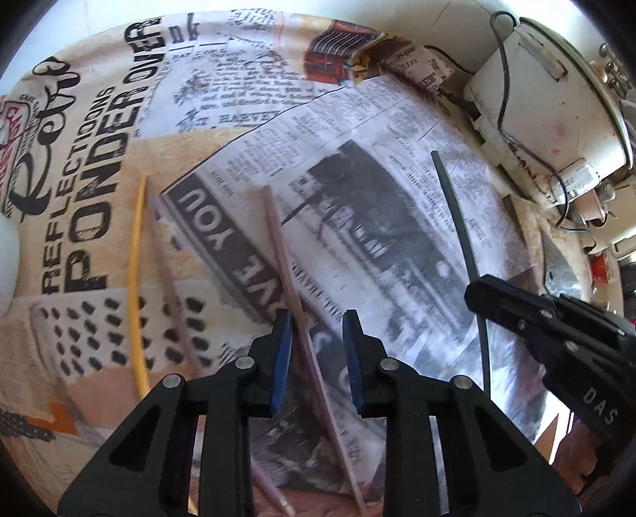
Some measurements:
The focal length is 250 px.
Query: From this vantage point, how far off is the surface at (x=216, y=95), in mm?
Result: 158
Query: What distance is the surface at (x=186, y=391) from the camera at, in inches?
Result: 2.5
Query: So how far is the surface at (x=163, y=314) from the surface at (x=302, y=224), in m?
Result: 0.095
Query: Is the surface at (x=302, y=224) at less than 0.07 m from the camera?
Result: no
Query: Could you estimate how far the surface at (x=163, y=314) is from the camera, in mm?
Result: 108
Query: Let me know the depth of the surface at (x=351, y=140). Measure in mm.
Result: 177
